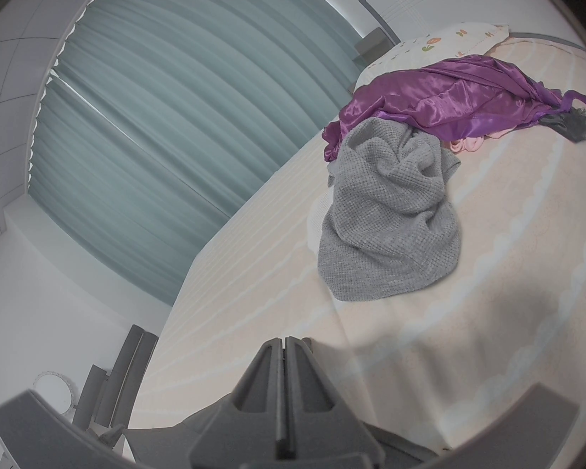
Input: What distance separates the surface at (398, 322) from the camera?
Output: approx. 142 millimetres
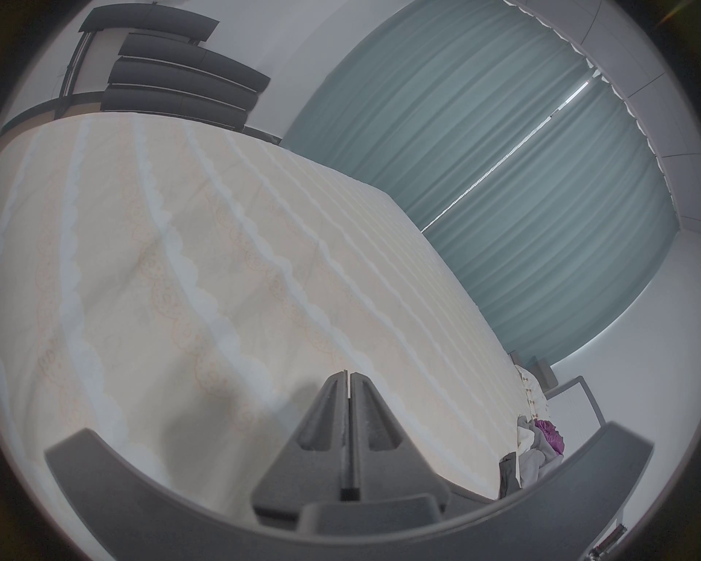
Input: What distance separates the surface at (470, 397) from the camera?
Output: approx. 276 millimetres
